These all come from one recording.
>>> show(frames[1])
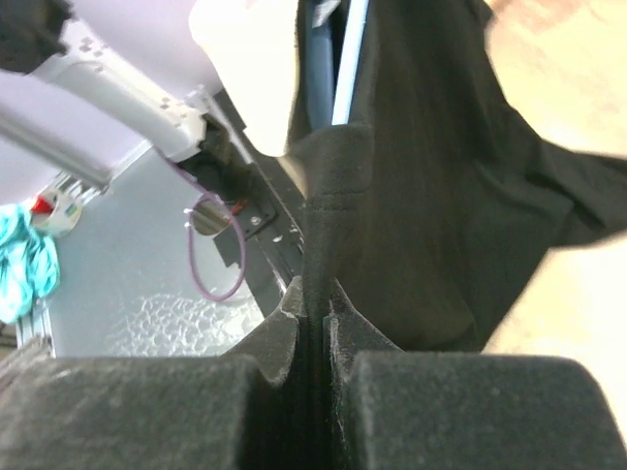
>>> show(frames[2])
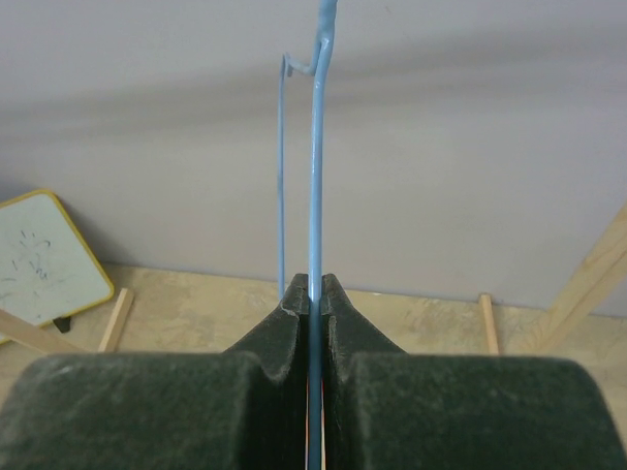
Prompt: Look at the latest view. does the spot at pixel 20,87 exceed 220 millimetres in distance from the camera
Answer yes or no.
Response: yes

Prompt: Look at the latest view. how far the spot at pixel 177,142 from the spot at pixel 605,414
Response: My estimate is 504 millimetres.

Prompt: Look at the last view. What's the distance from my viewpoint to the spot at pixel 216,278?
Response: Estimated at 721 millimetres.

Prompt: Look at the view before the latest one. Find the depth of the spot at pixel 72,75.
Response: The depth is 433 millimetres.

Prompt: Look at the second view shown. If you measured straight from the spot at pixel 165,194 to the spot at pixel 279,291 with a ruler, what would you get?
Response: 242 millimetres or so.

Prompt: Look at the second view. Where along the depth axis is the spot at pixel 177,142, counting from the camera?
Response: I'd estimate 483 millimetres.

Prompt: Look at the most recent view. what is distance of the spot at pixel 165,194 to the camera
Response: I'd say 571 millimetres.

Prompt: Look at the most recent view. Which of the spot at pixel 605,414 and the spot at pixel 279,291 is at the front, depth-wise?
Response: The spot at pixel 605,414 is the nearer one.

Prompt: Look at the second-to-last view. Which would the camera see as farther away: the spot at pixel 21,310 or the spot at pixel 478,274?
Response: That would be the spot at pixel 21,310.

